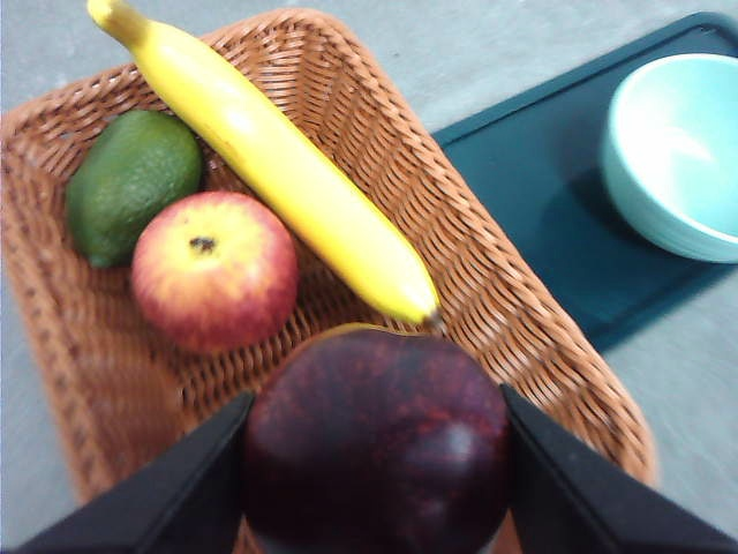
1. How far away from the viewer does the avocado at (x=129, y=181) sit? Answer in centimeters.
24.5
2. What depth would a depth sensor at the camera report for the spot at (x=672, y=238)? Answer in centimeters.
27.3
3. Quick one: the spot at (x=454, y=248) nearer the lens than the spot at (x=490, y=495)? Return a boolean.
false
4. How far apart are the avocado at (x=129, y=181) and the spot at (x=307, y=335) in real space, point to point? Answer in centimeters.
11.1
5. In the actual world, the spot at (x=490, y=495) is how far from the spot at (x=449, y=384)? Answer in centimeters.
2.0
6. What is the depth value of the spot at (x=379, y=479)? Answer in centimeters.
8.6
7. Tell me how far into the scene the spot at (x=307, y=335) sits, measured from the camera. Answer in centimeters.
27.0
